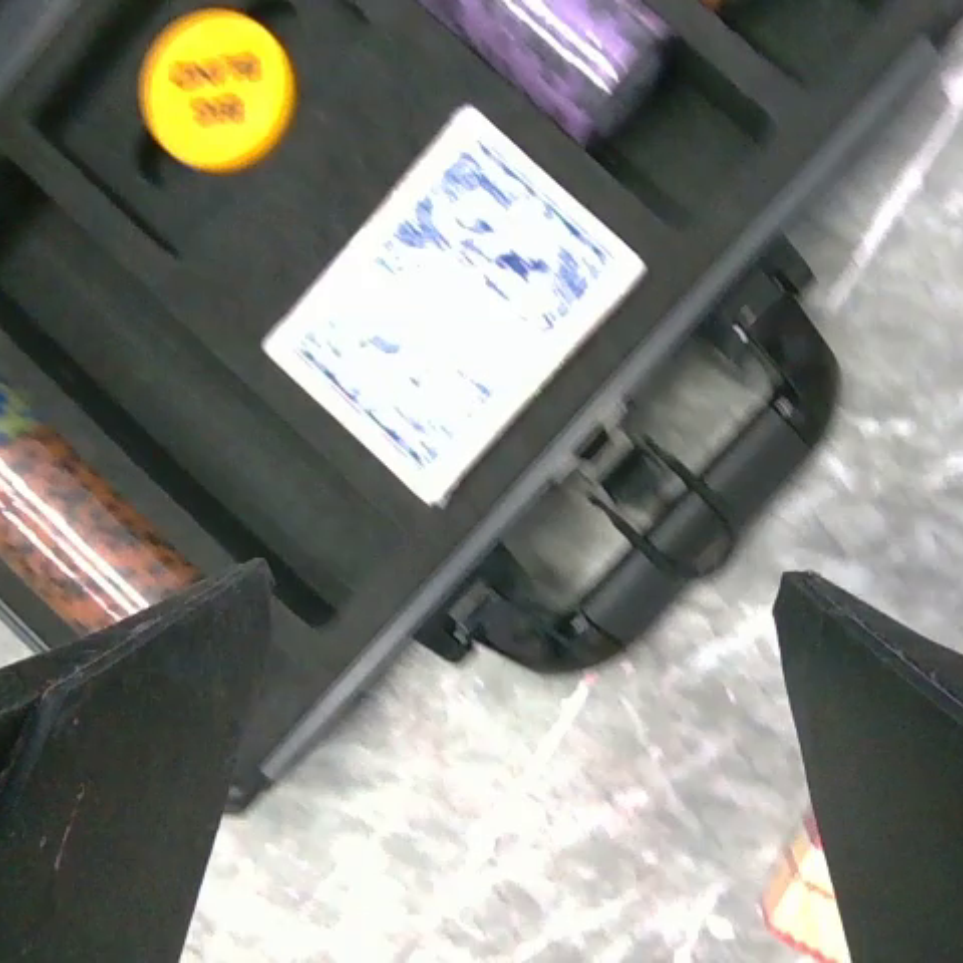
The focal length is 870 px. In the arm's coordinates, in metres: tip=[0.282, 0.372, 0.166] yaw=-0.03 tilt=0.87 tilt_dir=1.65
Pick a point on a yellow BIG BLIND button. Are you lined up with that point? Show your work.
Yellow BIG BLIND button: at (215, 69)
Going straight down, the gripper lands at: (597, 530)
Offset right in the picture ≈ -0.115 m
Offset up in the picture ≈ 0.145 m
Picture right, in the arm's axes = (cos(yaw), sin(yaw)) = (cos(-0.03), sin(-0.03)) = (1.000, -0.030)
Picture up, in the arm's axes = (-sin(yaw), cos(yaw)) = (0.030, 1.000)
Move = offset right × picture right + offset up × picture up = -0.115 × (1.000, -0.030) + 0.145 × (0.030, 1.000) = (-0.111, 0.148) m
New position = tip + move = (0.282, 0.372) + (-0.111, 0.148) = (0.171, 0.520) m
Length of the move = √((-0.111)² + 0.148²) = 0.185 m
Lined up (within 0.02 m)? 0.185 ≥ 0.02, so no
